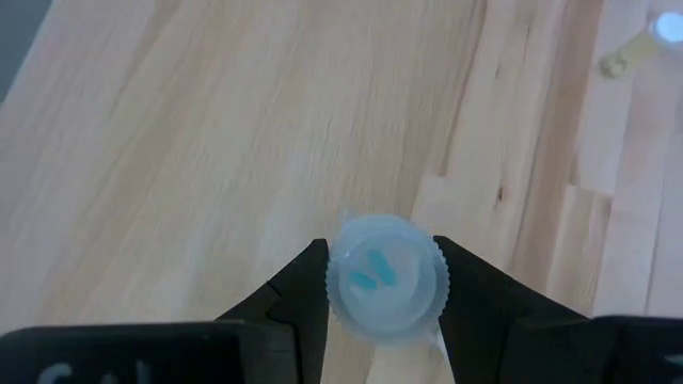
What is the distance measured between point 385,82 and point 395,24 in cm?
3.2

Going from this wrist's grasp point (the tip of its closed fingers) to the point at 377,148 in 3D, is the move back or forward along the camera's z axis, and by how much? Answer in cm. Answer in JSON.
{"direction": "forward", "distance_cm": 5.2}

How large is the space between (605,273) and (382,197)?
26.6 centimetres

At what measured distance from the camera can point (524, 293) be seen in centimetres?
6.9

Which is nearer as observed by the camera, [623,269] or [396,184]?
[396,184]

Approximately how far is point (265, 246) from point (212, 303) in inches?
1.28

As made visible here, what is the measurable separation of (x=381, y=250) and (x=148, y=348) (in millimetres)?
70

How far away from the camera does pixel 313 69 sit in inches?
6.54

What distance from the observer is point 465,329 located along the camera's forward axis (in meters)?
0.08

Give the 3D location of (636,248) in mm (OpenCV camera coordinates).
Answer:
(262, 47, 306)

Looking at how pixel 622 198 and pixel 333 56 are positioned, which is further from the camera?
pixel 622 198

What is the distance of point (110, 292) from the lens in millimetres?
148

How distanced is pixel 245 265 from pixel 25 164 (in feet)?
0.36

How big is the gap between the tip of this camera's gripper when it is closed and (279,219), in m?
0.06

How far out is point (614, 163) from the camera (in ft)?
1.04

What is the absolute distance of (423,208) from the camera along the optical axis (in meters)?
0.31

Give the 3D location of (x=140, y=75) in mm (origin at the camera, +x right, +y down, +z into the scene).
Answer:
(-97, -57, 163)

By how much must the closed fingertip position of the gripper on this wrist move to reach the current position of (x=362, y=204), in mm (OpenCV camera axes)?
(-2, -15, 48)

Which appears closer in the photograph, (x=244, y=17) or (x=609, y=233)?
(x=244, y=17)

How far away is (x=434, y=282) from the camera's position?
90mm

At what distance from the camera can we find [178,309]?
14.8cm

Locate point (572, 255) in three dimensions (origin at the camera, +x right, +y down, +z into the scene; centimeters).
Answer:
(20.2, 5.3, 30.4)

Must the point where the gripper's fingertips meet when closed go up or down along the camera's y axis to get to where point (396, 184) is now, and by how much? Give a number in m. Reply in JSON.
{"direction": "up", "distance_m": 0.024}

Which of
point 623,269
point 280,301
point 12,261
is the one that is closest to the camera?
point 280,301

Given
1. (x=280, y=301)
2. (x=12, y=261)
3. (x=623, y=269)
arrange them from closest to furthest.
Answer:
(x=280, y=301)
(x=12, y=261)
(x=623, y=269)

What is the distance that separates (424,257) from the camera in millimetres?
93

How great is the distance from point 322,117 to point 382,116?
0.03 metres
